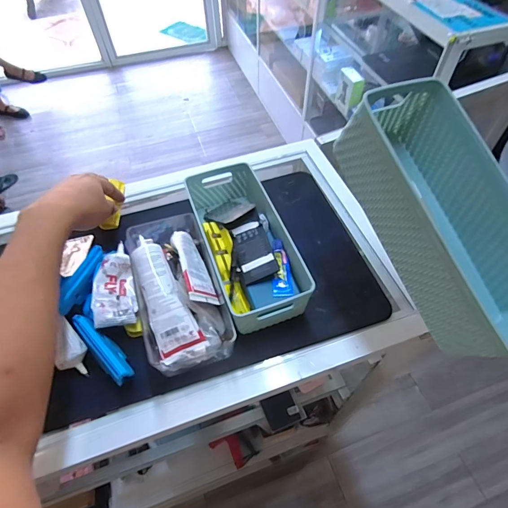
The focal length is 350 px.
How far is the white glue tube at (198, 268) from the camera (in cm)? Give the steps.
Opposite edges: (178, 231), (205, 303)
Real span: about 10.0 cm
Apparent span = sqrt((205 - 178)^2 + (303 - 231)^2) = 77 px
Distance = focal length * real span / apparent span = 350 * 10.0 / 77 = 45.5 cm
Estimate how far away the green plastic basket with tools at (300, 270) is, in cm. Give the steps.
Opposite edges: (220, 167), (280, 323)
Real span: about 23.3 cm
Apparent span = sqrt((280 - 220)^2 + (323 - 167)^2) = 167 px
Distance = focal length * real span / apparent span = 350 * 23.3 / 167 = 48.8 cm
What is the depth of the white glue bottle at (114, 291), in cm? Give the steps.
Opposite edges: (120, 244), (133, 324)
Real span: about 10.2 cm
Apparent span = sqrt((133 - 120)^2 + (324 - 244)^2) = 81 px
Distance = focal length * real span / apparent span = 350 * 10.2 / 81 = 44.1 cm
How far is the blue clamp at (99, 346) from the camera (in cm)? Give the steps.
Opposite edges: (75, 315), (125, 381)
Real span: about 9.7 cm
Apparent span = sqrt((125 - 75)^2 + (381 - 315)^2) = 83 px
Distance = focal length * real span / apparent span = 350 * 9.7 / 83 = 40.9 cm
